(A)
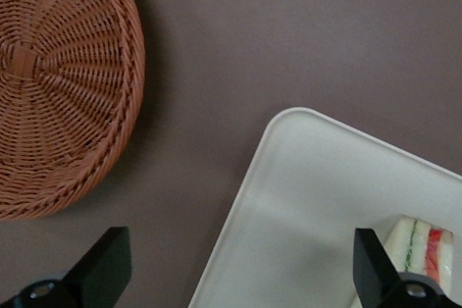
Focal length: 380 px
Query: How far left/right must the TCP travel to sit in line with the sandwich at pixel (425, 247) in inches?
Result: 5.5 right
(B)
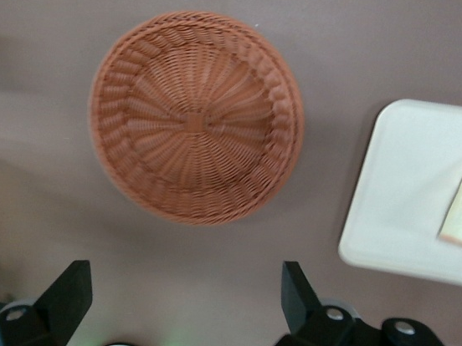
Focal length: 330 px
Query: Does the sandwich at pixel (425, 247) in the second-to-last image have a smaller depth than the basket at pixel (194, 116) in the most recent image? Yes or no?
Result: Yes
